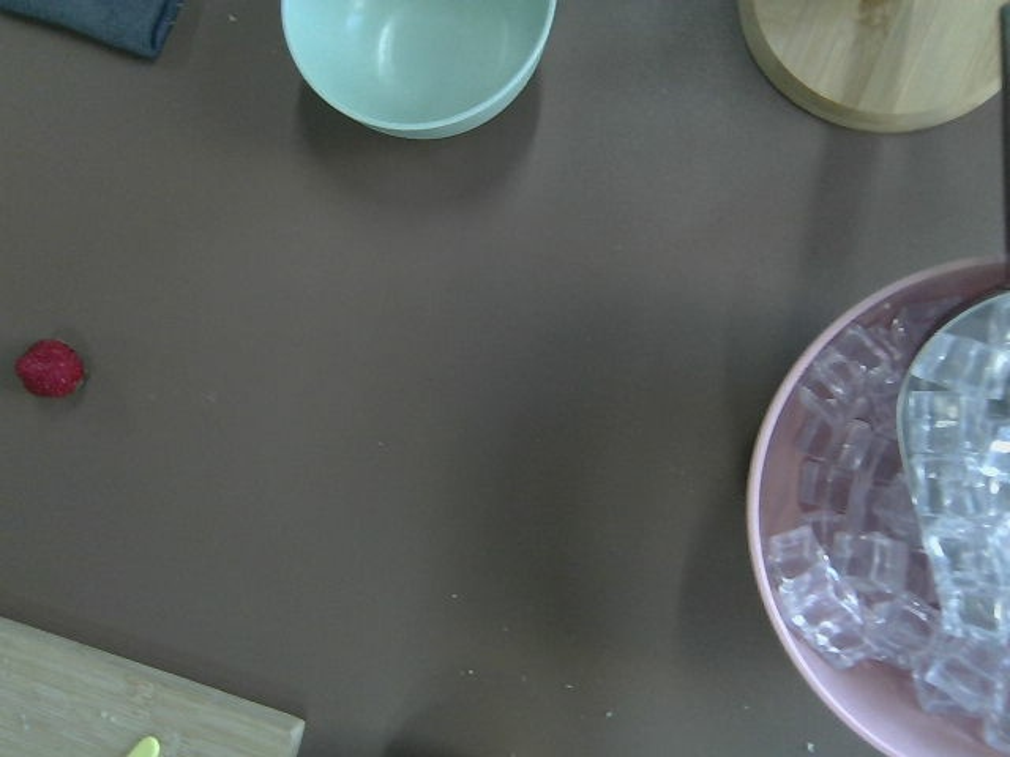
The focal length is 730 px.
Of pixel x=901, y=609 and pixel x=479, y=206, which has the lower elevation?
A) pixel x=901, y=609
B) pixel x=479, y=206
B)
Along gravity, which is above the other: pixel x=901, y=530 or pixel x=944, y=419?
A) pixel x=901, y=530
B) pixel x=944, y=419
B)
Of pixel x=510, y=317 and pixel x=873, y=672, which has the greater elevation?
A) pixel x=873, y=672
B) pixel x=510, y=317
A)
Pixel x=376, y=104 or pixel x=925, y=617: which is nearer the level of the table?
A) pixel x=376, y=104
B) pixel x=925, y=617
A)
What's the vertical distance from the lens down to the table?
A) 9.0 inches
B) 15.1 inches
B)
